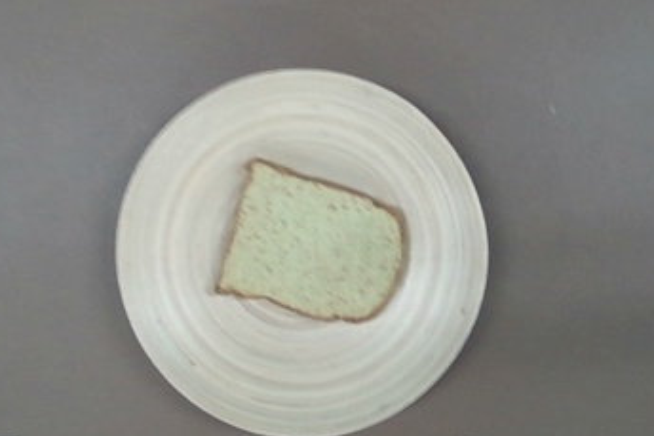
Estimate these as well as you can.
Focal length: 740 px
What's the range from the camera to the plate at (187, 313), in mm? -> 633 mm
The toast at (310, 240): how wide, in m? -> 0.146 m
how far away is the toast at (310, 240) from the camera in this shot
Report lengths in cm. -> 61.8 cm
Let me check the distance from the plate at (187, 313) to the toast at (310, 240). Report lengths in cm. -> 12.4 cm
